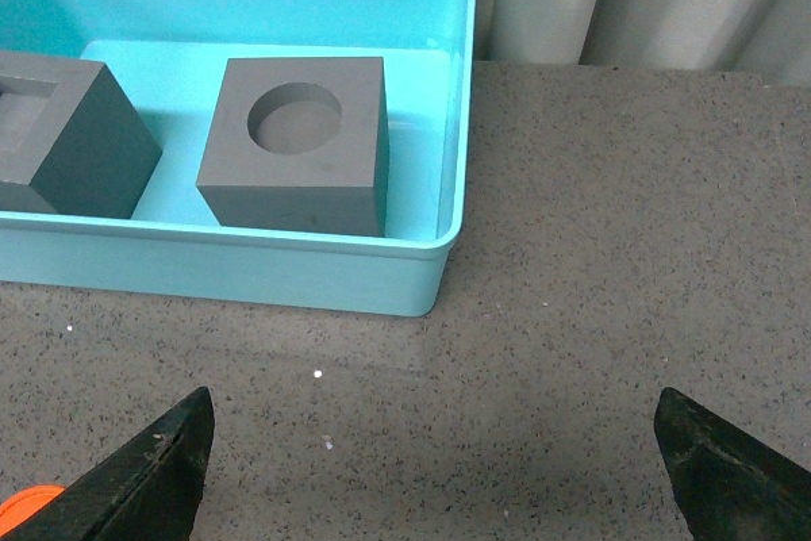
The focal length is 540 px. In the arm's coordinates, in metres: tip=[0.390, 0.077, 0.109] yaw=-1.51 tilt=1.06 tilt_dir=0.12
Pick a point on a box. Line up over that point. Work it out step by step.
Box: pixel (164, 18)
Where the gripper would land: (428, 525)
Offset right in the picture ≈ -0.190 m
Offset up in the picture ≈ 0.350 m
Picture right, in the arm's axes = (cos(yaw), sin(yaw)) = (cos(-1.51), sin(-1.51)) = (0.061, -0.998)
Picture up, in the arm's axes = (-sin(yaw), cos(yaw)) = (0.998, 0.061)
Move = offset right · picture right + offset up · picture up = -0.190 · (0.061, -0.998) + 0.350 · (0.998, 0.061) = (0.338, 0.211) m
New position = tip + move = (0.390, 0.077) + (0.338, 0.211) = (0.728, 0.288) m
Length of the move = √(0.338² + 0.211²) = 0.398 m
Lined up already (within 0.02 m)? 0.398 ≥ 0.02, so no
